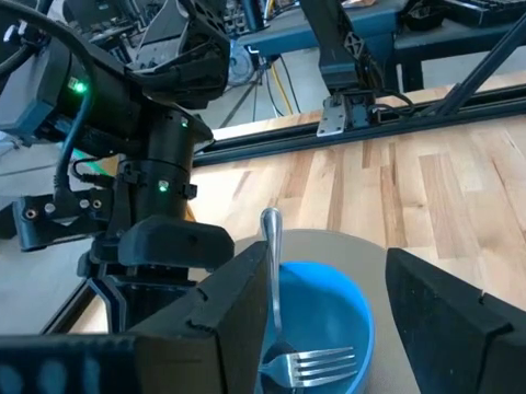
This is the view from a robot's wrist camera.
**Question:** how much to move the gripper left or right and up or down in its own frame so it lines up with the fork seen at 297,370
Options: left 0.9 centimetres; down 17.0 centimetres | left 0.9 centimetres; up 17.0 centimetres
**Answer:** left 0.9 centimetres; down 17.0 centimetres

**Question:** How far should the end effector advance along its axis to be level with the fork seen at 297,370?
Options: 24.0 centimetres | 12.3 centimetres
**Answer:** 12.3 centimetres

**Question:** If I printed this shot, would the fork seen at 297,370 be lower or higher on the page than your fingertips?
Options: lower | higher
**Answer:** lower

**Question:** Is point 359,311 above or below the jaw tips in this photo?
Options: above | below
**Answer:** below

